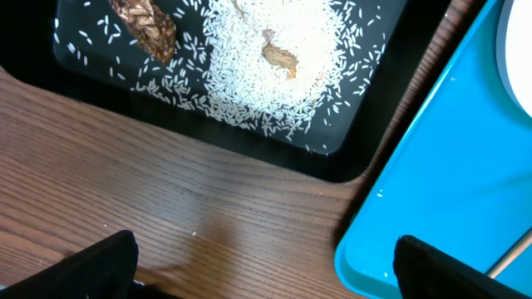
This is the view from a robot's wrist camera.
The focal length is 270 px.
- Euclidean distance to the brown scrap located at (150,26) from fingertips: 17 cm
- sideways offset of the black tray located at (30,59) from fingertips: left 17 cm
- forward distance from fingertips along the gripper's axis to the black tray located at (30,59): 13 cm
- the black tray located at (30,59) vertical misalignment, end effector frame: up 5 cm
